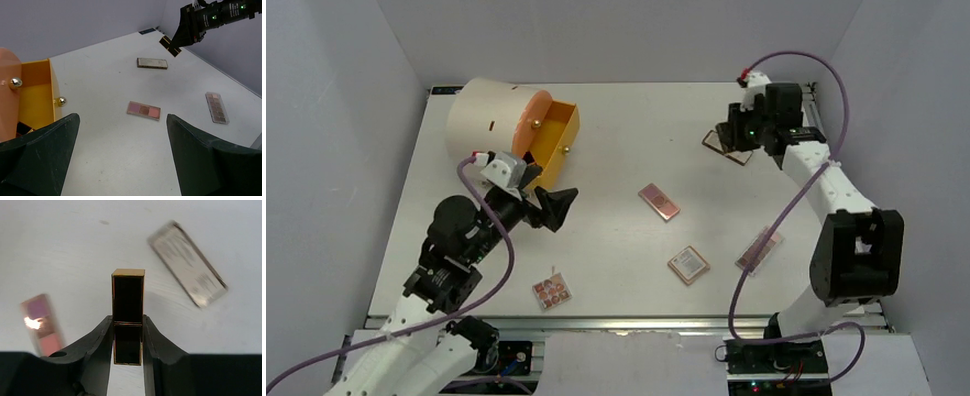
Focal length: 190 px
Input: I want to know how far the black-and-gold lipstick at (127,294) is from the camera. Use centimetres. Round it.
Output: Somewhere near 13 centimetres.
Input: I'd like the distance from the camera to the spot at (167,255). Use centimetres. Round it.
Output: Estimated at 28 centimetres.
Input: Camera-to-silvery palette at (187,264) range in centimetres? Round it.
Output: The camera is 28 centimetres from the silvery palette at (187,264).
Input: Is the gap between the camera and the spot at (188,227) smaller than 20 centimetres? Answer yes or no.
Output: No.
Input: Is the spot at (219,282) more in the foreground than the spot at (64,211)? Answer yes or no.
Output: Yes.
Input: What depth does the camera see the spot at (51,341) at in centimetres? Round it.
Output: It's about 32 centimetres away.
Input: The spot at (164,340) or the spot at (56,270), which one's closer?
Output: Going with the spot at (164,340).
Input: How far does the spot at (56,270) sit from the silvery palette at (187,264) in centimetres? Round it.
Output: Roughly 22 centimetres.
